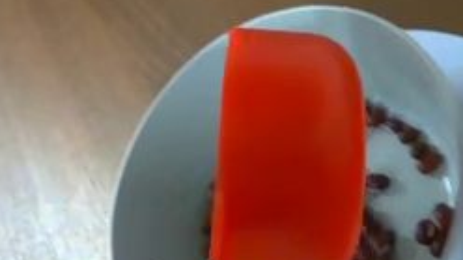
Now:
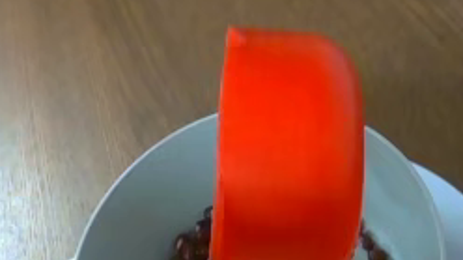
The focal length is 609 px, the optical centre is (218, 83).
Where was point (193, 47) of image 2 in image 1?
[189, 1]
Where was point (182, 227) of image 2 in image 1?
[210, 173]
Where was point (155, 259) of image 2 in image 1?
[193, 211]
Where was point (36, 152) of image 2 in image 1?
[78, 153]
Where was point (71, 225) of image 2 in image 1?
hidden
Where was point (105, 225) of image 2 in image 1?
[129, 195]
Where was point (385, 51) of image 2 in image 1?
out of view
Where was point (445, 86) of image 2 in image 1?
out of view
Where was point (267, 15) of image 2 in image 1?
out of view
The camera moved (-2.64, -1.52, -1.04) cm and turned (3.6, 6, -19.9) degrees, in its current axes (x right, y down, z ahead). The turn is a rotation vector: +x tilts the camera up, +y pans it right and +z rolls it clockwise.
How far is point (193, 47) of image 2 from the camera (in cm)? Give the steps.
Match in image 1: (189, 1)
Lens distortion: small
With the camera's turn undone = (189, 1) rotated by (-3.6, -6, 19.9) degrees = (149, 23)
Parallax in x = 149 − 193 = -44 px
Pixels from centre = 149 − 218 = -69 px
Depth = (focal length × move right − pixels from centre × move ahead) ÷ parallax = (609 × (-2.64) − (-69) × (-1.04)) ÷ (-44) = (-1607.76 − 71.76) ÷ (-44) = -1679.52 ÷ (-44) = 38.2 cm
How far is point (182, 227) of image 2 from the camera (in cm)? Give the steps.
Match in image 1: (210, 173)
Lens distortion: small
With the camera's turn undone = (210, 173) rotated by (-3.6, -6, 19.9) degrees = (109, 193)
Parallax in x = 109 − 182 = -73 px
Pixels from centre = 109 − 218 = -109 px
Depth = (focal length × move right − pixels from centre × move ahead) ÷ parallax = (609 × (-2.64) − (-109) × (-1.04)) ÷ (-73) = (-1607.76 − 113.36) ÷ (-73) = -1721.12 ÷ (-73) = 23.6 cm
